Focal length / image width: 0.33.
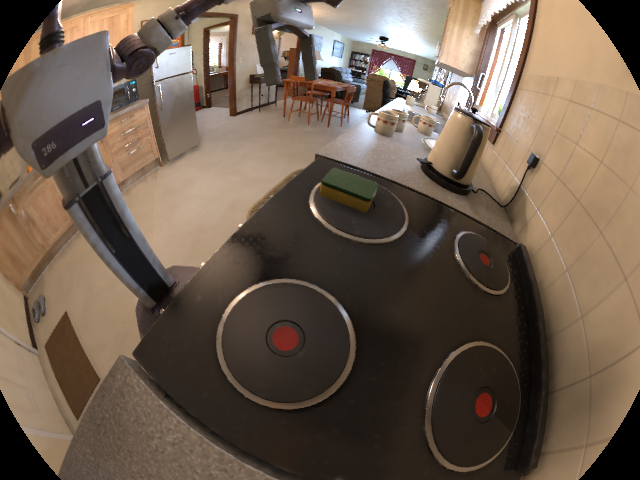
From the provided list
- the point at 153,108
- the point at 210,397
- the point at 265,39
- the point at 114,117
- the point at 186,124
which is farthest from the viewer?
the point at 186,124

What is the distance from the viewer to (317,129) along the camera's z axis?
318.4 cm

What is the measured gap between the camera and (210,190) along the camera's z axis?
181.3cm

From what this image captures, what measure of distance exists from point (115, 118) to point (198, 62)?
358.5 cm

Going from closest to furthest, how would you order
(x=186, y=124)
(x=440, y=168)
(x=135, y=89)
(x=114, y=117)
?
(x=440, y=168), (x=114, y=117), (x=135, y=89), (x=186, y=124)

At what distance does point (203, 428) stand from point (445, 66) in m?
2.431

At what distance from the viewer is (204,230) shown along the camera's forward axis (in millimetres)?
1480

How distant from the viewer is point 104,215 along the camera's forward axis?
436 mm

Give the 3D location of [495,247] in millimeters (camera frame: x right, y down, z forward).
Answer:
(405, 17, 374)

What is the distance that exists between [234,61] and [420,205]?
164.98 inches

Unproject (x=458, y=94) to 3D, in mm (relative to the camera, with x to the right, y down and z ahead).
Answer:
(1454, -1527, 1528)

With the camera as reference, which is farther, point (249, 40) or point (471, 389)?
point (249, 40)

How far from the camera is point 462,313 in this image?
25.9cm

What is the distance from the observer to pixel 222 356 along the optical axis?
18.9 centimetres

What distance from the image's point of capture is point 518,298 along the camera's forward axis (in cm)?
28.3

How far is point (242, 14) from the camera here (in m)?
2.016

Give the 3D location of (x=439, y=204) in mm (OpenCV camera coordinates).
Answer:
(283, -84, 446)

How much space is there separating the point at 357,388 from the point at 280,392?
0.082 metres

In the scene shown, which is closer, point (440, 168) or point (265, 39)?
point (265, 39)

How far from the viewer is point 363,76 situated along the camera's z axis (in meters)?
6.793

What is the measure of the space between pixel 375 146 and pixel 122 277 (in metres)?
1.058

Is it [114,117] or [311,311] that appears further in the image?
[114,117]

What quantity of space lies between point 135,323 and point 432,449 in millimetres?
1523
